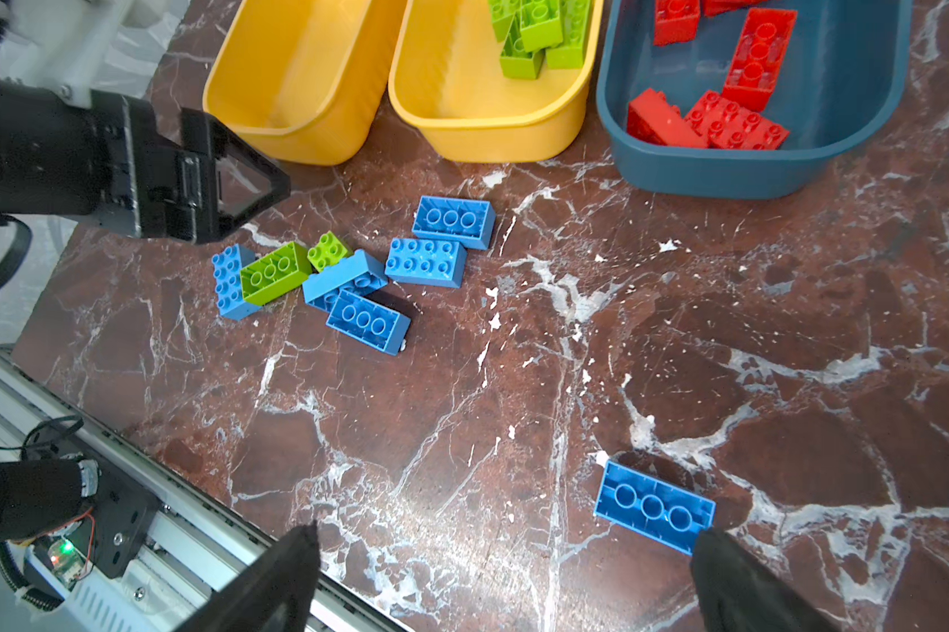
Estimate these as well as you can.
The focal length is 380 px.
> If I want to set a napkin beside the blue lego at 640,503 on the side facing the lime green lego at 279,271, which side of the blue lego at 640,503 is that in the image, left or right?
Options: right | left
left
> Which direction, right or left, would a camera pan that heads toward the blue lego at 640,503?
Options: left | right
right
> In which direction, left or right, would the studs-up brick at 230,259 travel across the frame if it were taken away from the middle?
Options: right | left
left
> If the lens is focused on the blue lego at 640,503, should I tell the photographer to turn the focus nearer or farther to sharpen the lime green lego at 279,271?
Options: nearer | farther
farther
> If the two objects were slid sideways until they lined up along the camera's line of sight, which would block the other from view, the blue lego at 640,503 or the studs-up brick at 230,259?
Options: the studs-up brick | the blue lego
the blue lego
